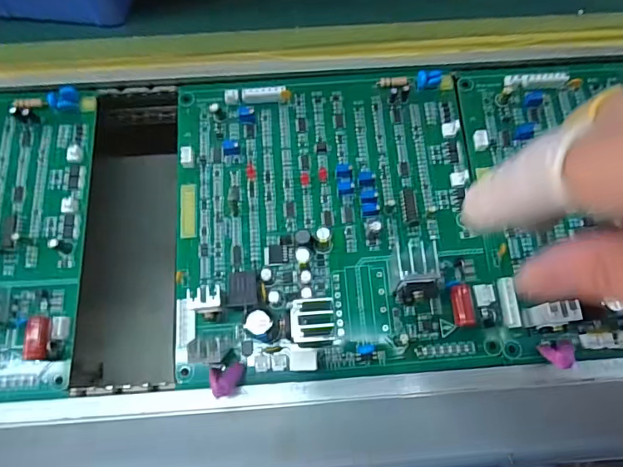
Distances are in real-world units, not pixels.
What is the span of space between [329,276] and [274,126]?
0.103 m

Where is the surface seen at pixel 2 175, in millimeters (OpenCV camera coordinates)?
(-189, -35, 292)

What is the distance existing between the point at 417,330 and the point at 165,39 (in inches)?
9.35

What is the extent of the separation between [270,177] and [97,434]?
0.885 feet

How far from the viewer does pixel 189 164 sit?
0.287 m

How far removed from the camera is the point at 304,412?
0.435 meters

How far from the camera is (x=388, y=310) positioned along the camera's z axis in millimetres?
261

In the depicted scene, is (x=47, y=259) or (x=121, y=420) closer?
(x=47, y=259)

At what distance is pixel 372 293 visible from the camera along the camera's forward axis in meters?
0.264

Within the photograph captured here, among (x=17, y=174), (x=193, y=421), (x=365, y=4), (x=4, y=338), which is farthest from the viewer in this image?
(x=193, y=421)

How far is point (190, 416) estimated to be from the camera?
16.65 inches

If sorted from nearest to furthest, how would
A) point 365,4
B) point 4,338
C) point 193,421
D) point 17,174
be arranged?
point 4,338
point 17,174
point 365,4
point 193,421

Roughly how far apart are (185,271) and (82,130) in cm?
11.5

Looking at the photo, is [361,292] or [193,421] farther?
[193,421]

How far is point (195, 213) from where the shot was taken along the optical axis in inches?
11.03

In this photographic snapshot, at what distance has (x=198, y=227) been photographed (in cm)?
27.7

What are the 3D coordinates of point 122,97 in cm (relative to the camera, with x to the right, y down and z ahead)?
(-12.5, -9.0, 31.3)

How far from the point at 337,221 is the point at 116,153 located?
0.206 metres

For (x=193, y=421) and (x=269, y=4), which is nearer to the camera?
(x=269, y=4)

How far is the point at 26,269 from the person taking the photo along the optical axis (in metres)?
0.274

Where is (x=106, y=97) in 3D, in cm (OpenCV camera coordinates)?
(-13.5, -9.0, 31.2)

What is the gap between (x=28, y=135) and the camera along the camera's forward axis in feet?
0.977

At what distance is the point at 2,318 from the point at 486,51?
0.335 m
